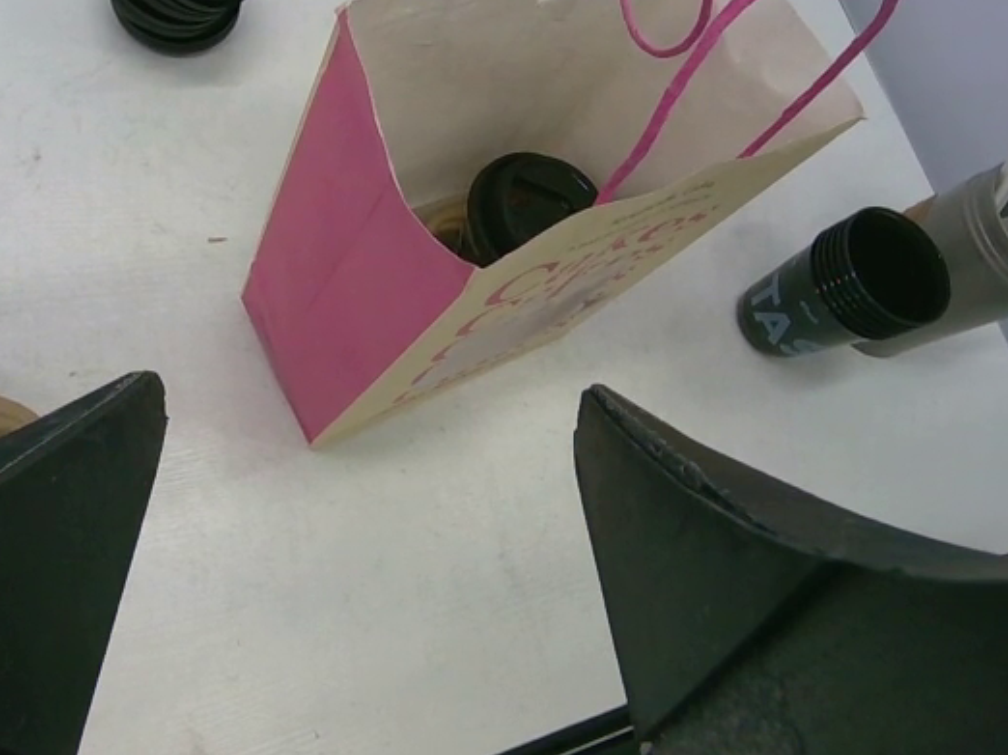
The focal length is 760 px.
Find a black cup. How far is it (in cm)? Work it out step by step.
Location: (869, 279)
Endpoints: (821, 235), (858, 338)
Apparent span = sqrt((858 - 821)**2 + (338 - 235)**2) = 109 px
True span ~ 7.5 cm
Distance from the camera = focal length * true span / apparent span = 760 * 7.5 / 109 = 52.3 cm
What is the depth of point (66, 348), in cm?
44.6
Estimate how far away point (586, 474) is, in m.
0.14
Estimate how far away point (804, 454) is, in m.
0.59
